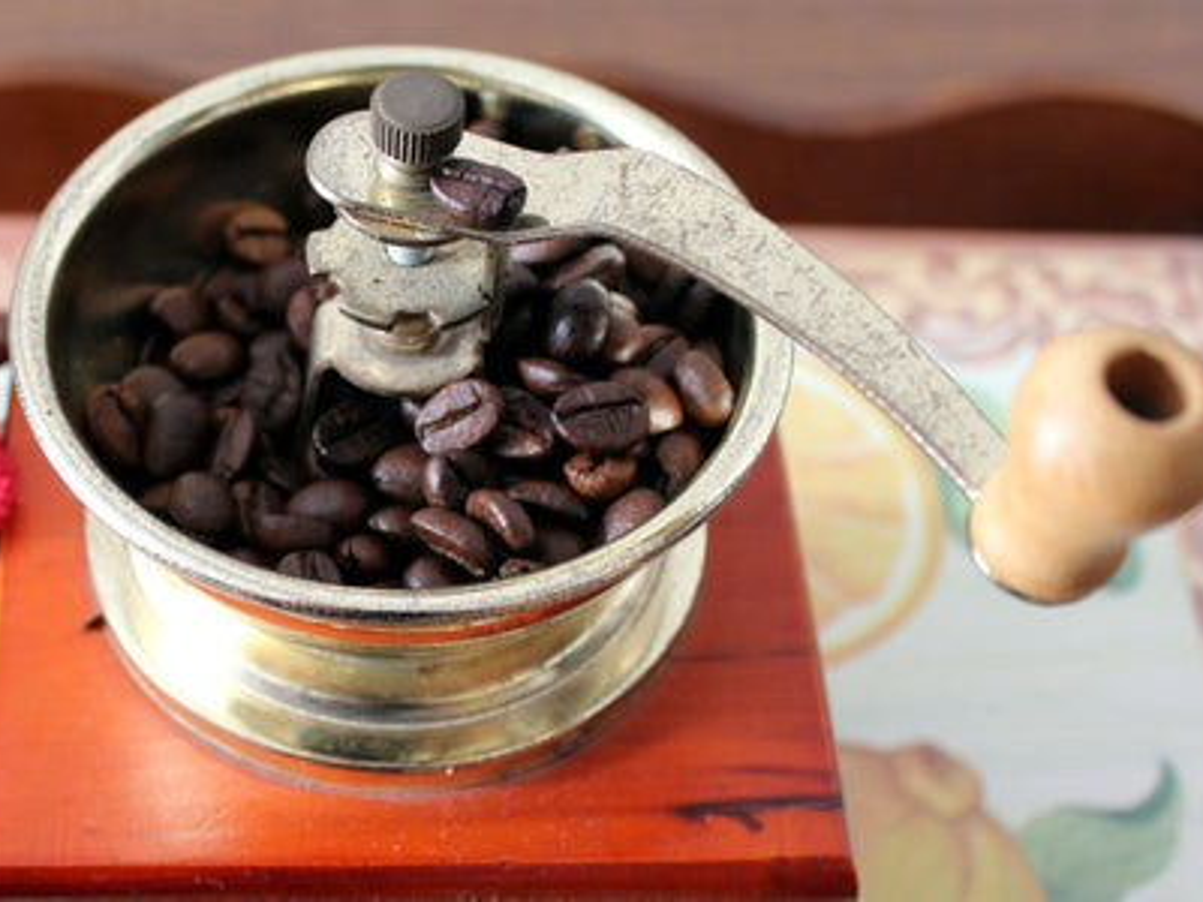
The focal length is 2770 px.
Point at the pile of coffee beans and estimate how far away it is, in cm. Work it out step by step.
Pixel: (440, 455)
Edge pixels: (91, 437), (735, 395)
Size in pixels = sqrt((735 - 91)^2 + (437 - 395)^2) = 645 px
Physical size: about 8.6 cm
Depth = focal length * physical size / size in pixels = 2770 * 8.6 / 645 = 36.9 cm
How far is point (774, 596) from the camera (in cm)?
39.9
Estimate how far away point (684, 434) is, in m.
0.367
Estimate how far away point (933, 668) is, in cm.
45.9
